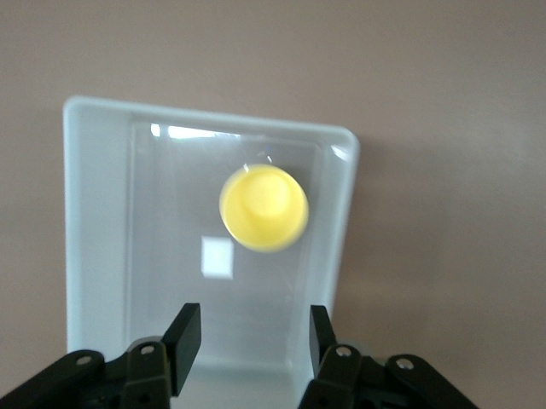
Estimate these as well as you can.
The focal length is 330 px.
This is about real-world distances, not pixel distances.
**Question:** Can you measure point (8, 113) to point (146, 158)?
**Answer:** 15.6 cm.

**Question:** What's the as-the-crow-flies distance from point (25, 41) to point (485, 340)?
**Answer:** 64.0 cm.

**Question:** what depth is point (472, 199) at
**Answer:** 38.5 cm.

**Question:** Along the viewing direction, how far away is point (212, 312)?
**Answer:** 40.8 cm.

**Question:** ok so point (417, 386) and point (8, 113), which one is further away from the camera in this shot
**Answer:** Point (8, 113).

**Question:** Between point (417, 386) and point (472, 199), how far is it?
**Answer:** 35.1 cm.

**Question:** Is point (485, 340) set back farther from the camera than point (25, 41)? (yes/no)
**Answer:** Yes.

